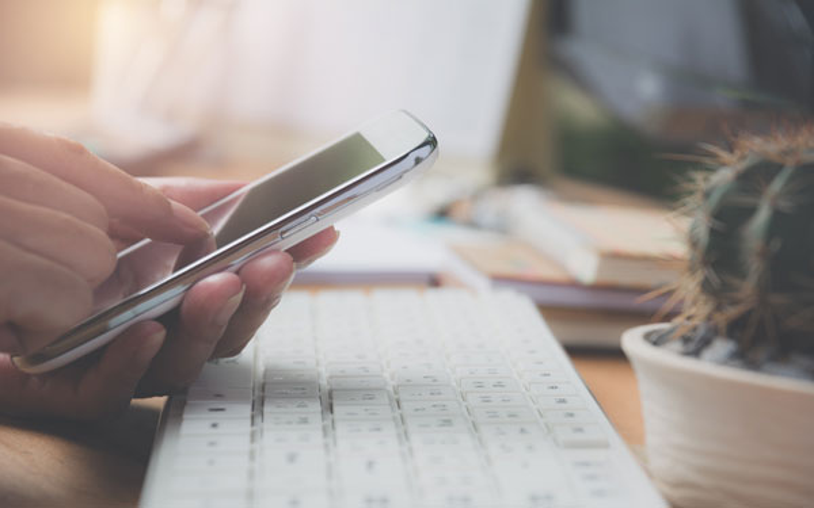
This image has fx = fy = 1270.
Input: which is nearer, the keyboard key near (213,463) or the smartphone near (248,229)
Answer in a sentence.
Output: In this photo, of the keyboard key near (213,463) and the smartphone near (248,229), the one closer to the camera is the keyboard key.
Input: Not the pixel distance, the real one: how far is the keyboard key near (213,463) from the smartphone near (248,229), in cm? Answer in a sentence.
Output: The straight-line distance between the keyboard key near (213,463) and the smartphone near (248,229) is 9.0 centimetres.
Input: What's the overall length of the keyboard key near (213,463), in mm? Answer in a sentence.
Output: The length of the keyboard key near (213,463) is about 18 millimetres.
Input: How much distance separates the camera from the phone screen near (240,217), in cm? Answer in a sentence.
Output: From the viewpoint of this photo, the phone screen near (240,217) is 37.8 centimetres away.
